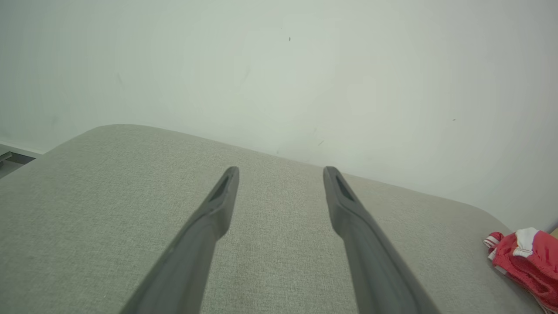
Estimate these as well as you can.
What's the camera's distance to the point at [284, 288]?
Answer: Somewhere near 8.2 inches.
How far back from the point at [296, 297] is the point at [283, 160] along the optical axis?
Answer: Estimated 10.0 inches.
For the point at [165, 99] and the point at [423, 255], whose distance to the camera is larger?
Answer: That would be the point at [165, 99].
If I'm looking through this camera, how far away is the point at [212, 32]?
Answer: The point at [212, 32] sits about 20.0 inches away.
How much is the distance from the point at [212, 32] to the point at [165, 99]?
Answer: Around 8.4 inches.
